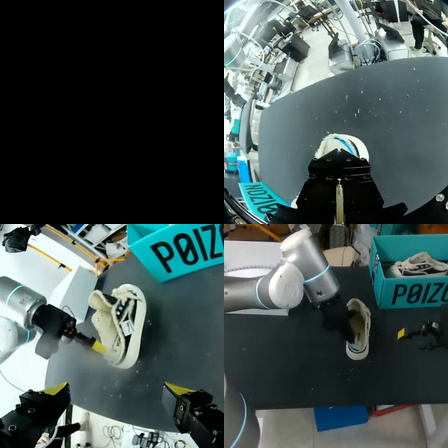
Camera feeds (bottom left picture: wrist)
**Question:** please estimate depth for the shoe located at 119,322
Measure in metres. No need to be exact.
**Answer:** 0.29 m

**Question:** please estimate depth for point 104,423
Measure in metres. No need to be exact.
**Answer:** 1.14 m

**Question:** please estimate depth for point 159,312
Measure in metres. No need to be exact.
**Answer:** 0.31 m

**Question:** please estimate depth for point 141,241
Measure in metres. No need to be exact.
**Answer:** 0.23 m

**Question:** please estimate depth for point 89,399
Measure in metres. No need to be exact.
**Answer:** 0.38 m

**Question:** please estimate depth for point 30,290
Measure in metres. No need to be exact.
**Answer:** 0.25 m

